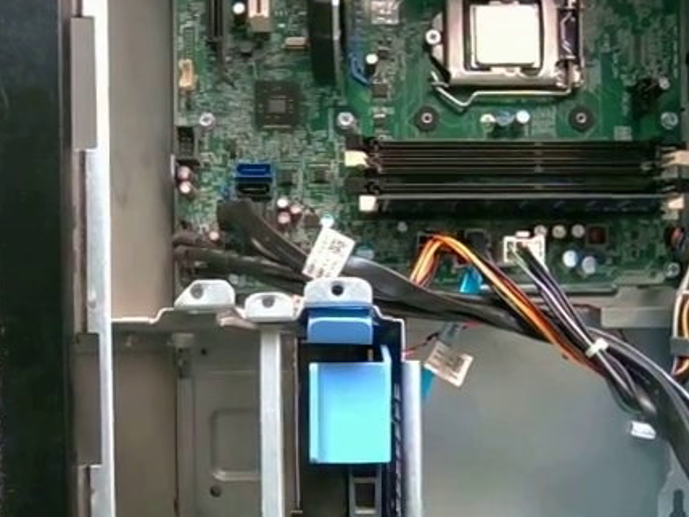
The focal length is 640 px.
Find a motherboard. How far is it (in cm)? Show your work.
Pixel: (391, 102)
Edge pixels: (176, 125), (680, 125)
Span in pixels = 680 - 176 = 504 px
Physical span ≈ 24.2 cm
Depth = focal length × physical span / span in pixels = 640 × 24.2 / 504 = 30.7 cm
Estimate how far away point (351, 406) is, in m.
0.165
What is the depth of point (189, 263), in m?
0.280
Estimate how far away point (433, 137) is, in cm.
30.4
